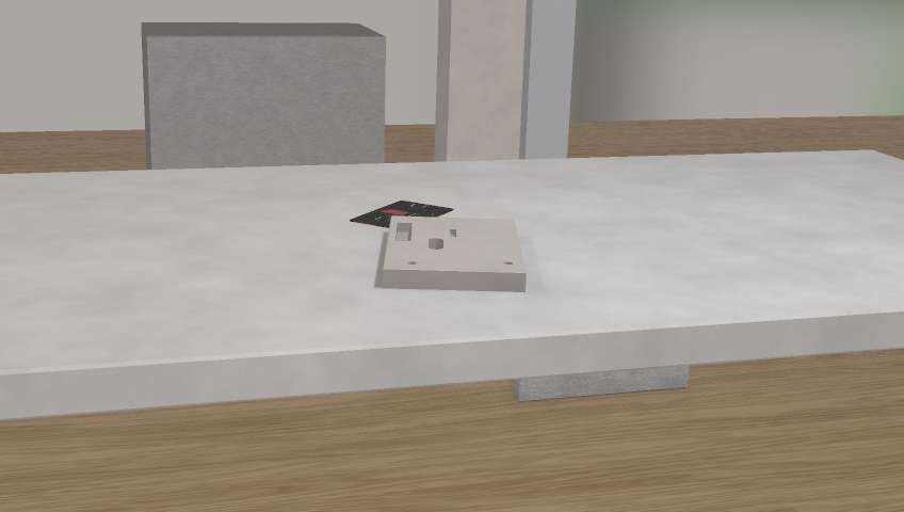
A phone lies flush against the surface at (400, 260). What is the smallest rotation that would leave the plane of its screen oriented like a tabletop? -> approx. 0°
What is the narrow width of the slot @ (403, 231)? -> approx. 1cm
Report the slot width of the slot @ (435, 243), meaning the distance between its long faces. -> approx. 1cm
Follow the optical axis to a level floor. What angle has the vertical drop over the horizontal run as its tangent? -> approx. 16°
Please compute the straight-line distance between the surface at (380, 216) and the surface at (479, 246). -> approx. 16cm
